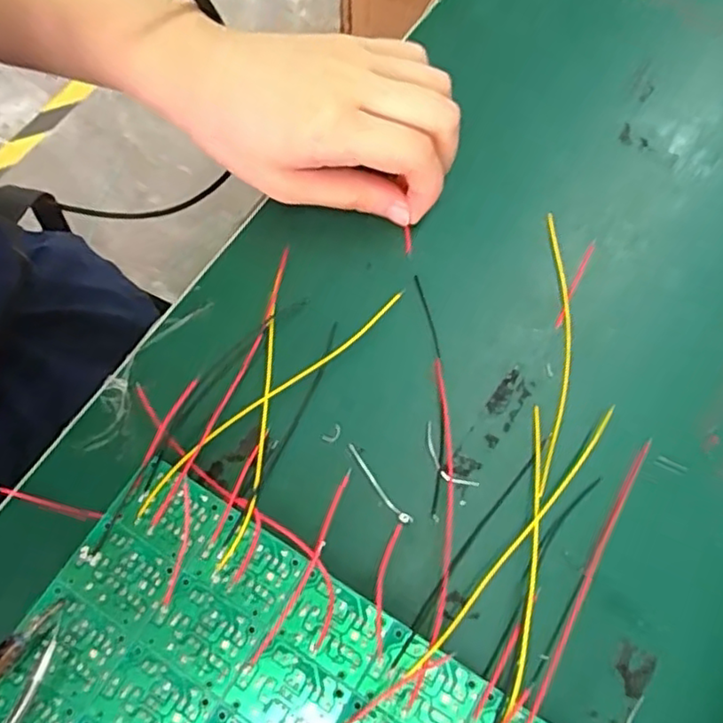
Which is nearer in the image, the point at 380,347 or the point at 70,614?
the point at 70,614

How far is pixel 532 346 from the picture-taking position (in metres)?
0.263

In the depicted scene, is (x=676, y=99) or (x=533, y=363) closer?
(x=533, y=363)

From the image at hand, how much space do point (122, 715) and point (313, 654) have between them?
63 millimetres

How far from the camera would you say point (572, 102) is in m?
0.314

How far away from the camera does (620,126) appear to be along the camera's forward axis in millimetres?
304

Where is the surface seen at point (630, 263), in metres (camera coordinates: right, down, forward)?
(0.118, -0.043, 0.281)

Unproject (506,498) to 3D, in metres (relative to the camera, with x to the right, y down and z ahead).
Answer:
(0.055, 0.052, 0.242)

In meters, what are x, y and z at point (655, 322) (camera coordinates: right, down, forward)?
(0.124, -0.016, 0.269)

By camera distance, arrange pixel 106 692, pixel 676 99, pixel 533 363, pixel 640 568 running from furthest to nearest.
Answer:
pixel 676 99 → pixel 533 363 → pixel 640 568 → pixel 106 692

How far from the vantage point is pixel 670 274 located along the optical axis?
0.277m

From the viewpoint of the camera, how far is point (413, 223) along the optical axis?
277 mm

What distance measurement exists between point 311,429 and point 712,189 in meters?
0.214

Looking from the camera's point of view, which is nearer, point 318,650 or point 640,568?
point 318,650

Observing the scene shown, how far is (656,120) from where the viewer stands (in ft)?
1.001

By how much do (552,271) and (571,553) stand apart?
0.116 m

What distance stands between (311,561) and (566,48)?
28.1 cm

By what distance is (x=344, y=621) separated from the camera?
0.705 ft

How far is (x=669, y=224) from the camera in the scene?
11.32 inches

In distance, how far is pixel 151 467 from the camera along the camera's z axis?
0.757 feet

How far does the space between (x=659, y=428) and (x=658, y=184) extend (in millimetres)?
118

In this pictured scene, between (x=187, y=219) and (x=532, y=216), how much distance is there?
88.5 centimetres

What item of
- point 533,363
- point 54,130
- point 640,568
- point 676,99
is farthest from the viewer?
point 54,130
